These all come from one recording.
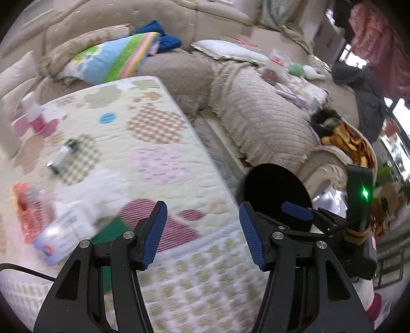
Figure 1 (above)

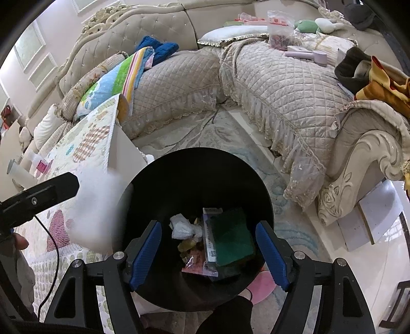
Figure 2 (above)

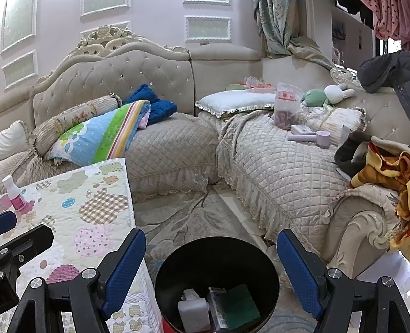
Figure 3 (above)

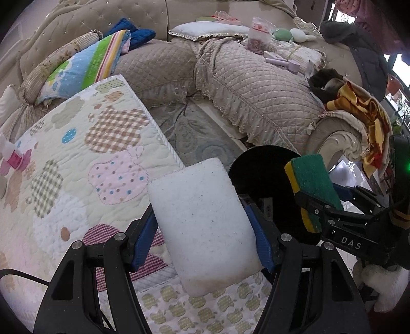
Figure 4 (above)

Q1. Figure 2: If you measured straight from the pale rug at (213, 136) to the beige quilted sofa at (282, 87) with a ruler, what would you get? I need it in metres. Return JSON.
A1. {"answer_m": 0.512}

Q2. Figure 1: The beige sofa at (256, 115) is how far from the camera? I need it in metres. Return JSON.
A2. {"answer_m": 0.802}

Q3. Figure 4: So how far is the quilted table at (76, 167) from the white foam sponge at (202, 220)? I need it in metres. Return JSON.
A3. {"answer_m": 0.241}

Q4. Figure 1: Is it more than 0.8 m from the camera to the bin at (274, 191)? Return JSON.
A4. {"answer": false}

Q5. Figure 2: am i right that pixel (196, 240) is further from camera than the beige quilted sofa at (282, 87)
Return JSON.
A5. {"answer": false}

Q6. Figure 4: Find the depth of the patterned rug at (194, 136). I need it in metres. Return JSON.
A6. {"answer_m": 0.905}

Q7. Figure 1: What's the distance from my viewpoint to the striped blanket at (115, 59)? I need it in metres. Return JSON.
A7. {"answer_m": 0.639}

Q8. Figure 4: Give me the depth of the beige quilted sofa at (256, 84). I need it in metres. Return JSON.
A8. {"answer_m": 0.630}

